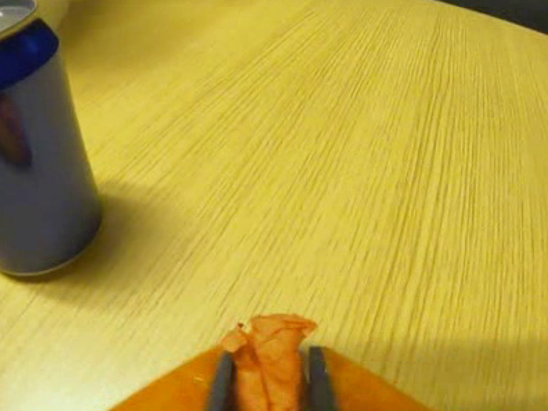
1. Who is nearer to the camera, the surface at (216, 219) or the crumpled paper located at (269, 368)?
The crumpled paper located at (269, 368)
2. I need to know which of the surface at (475, 32) and the surface at (217, 378) is farther from the camera.
The surface at (475, 32)
3. what depth is the surface at (442, 325) at
16.8 cm
4. Tell me the distance from the camera to the surface at (540, 317).
17.2 cm
